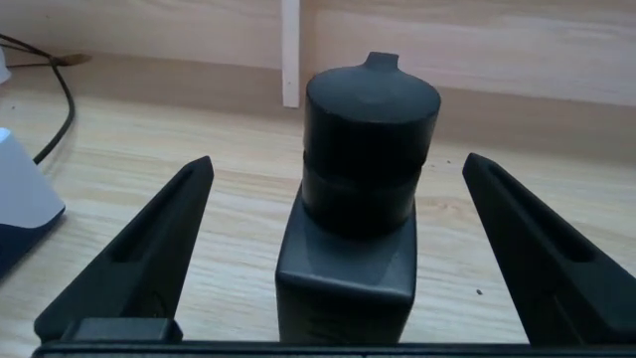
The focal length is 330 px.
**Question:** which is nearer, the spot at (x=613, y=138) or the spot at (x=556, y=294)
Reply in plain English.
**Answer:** Pretty sure it's the spot at (x=556, y=294).

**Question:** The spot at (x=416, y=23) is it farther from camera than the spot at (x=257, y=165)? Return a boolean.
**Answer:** True

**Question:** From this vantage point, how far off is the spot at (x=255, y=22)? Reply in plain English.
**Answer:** The camera is 41.4 cm from the spot at (x=255, y=22).

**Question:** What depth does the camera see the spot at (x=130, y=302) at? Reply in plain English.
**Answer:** Close to 6.6 cm.

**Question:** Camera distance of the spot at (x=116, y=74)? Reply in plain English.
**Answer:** It's about 42.5 cm away.

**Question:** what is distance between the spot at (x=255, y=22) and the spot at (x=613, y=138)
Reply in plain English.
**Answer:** Best guess: 42.1 cm.

